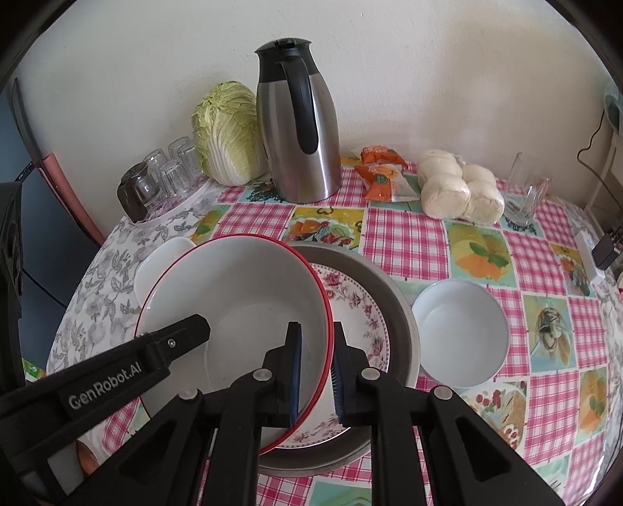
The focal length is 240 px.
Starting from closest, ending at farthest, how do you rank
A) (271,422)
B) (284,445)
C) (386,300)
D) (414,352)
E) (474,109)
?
(271,422) < (284,445) < (414,352) < (386,300) < (474,109)

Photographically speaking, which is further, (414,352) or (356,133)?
(356,133)

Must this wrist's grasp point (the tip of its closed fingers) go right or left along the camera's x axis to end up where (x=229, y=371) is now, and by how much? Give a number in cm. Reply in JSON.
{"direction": "left", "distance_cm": 5.6}

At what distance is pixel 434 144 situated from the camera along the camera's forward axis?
43.0 cm

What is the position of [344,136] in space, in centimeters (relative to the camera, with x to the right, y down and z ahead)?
(7.7, -29.5, 47.3)

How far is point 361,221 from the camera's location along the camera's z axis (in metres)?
0.352

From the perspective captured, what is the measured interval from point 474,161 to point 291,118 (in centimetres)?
43.9

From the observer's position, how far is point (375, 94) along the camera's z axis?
0.376 m

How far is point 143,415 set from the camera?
8.22 inches

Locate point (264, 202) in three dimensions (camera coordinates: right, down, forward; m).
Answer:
(-0.083, -0.119, 0.419)

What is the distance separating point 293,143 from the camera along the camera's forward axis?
31.8 cm

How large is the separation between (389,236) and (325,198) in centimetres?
13.5

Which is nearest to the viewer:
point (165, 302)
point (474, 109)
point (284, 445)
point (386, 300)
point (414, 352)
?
point (165, 302)

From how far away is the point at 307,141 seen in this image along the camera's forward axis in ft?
0.871

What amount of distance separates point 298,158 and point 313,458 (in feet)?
1.212

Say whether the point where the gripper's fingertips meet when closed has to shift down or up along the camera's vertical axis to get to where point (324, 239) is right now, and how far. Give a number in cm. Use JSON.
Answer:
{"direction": "up", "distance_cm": 7.6}

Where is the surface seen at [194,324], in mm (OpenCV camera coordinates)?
(-70, 35, 130)

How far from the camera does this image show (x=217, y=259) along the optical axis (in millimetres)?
135

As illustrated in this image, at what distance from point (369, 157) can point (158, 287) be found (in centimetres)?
39.8

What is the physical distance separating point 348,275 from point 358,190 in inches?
8.91

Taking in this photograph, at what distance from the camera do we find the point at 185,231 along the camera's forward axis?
1.334ft

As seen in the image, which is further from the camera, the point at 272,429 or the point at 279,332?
the point at 279,332

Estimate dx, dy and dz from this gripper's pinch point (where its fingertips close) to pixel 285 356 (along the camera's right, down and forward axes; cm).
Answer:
(-1.1, -0.2, -4.0)

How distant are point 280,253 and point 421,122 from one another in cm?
48.2

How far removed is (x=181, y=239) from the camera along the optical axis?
0.975 feet

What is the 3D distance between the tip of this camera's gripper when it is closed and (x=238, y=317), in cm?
5.9
